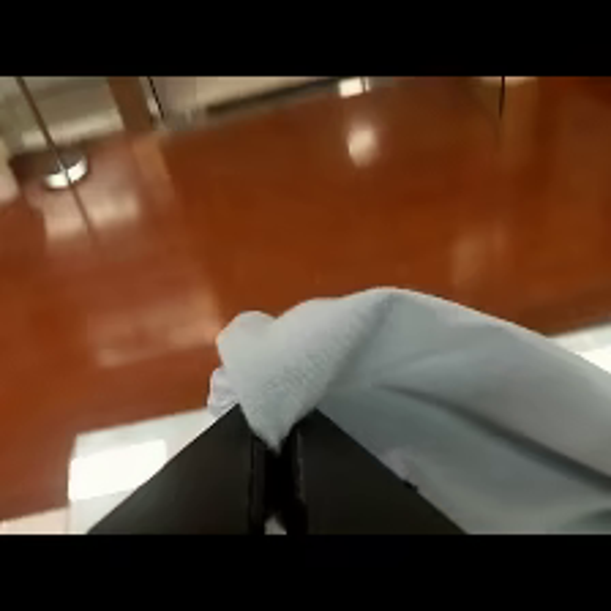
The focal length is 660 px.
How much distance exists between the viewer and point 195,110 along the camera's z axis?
1265mm
